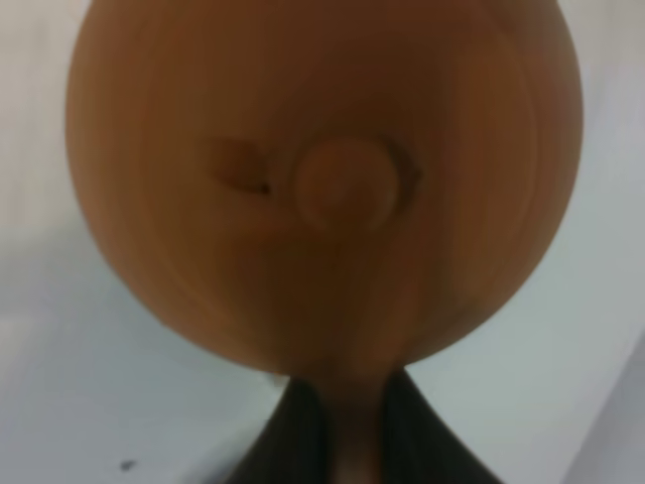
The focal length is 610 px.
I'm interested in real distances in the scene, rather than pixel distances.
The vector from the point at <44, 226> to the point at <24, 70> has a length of 4.4 cm.
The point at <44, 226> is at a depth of 17.6 cm.
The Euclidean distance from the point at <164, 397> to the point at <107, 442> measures 2.5 cm.
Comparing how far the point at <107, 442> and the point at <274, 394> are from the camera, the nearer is the point at <107, 442>.
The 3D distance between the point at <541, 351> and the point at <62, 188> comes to 27.6 cm.
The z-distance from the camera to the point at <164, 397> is 22.7 cm.
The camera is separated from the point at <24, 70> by 15.6 cm.
